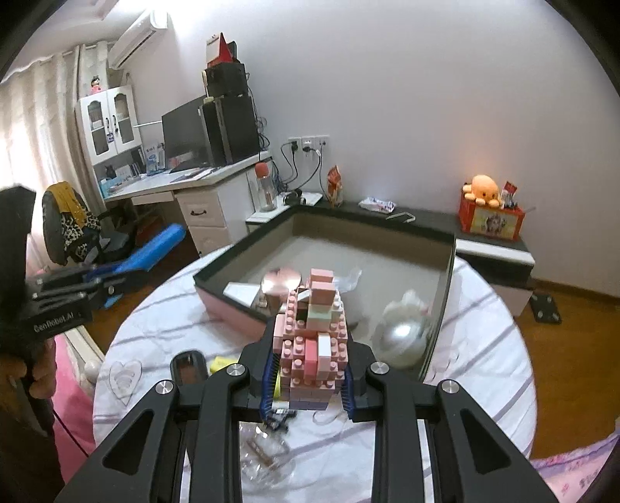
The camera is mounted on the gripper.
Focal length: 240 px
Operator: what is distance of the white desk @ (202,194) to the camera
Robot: 101.0 cm.
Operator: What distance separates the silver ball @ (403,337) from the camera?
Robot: 18.6 cm.
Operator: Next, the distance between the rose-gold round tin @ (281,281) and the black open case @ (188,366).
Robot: 14.1 cm.
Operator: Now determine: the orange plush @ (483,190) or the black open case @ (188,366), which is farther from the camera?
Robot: The orange plush.
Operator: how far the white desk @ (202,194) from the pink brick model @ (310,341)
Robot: 110.8 cm.
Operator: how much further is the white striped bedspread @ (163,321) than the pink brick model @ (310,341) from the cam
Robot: 21.3 cm.
